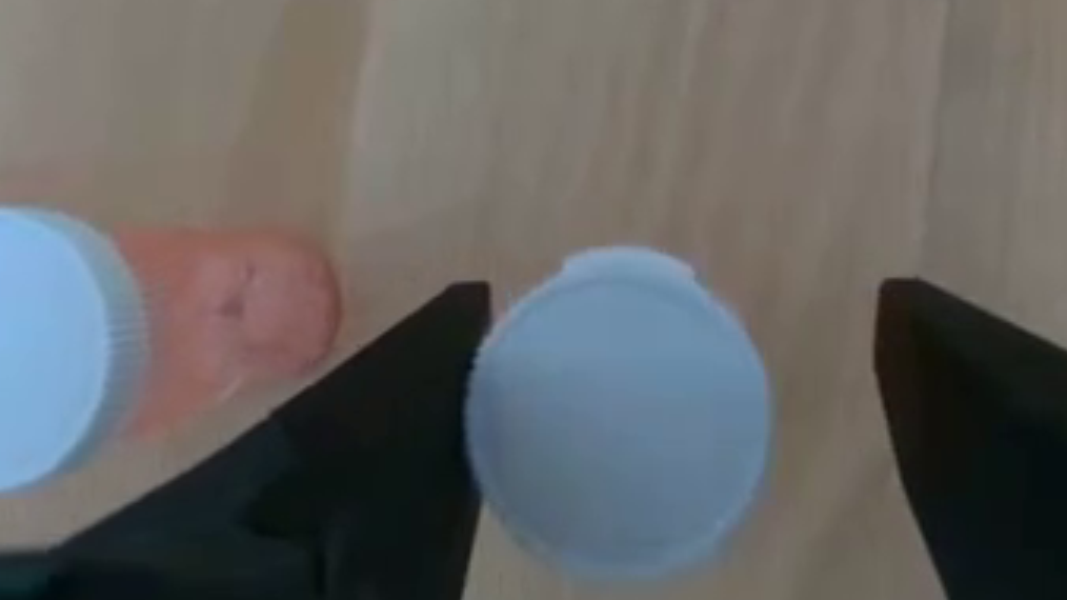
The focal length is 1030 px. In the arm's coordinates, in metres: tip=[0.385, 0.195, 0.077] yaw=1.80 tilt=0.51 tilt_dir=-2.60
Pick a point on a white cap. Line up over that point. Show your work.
White cap: at (620, 418)
Where the gripper would land: (714, 331)
Gap right in the image: about -0.005 m
Gap up in the image: about -0.006 m
Image right, in the arm's axes = (cos(yaw), sin(yaw)) = (cos(1.80), sin(1.80)) = (-0.227, 0.974)
Image up, in the arm's axes = (-sin(yaw), cos(yaw)) = (-0.974, -0.227)
Move = gap right * image right + gap up * image up = -0.005 * (-0.227, 0.974) + (-0.006) * (-0.974, -0.227) = (0.007, -0.004) m
Goal = tip + move = (0.385, 0.195) + (0.007, -0.004) = (0.392, 0.191) m
Distance to move = sqrt(0.007^2 + (-0.004)^2) = 0.008 m
Lined up before moving (within 0.02 m)? 0.008 < 0.02, so yes
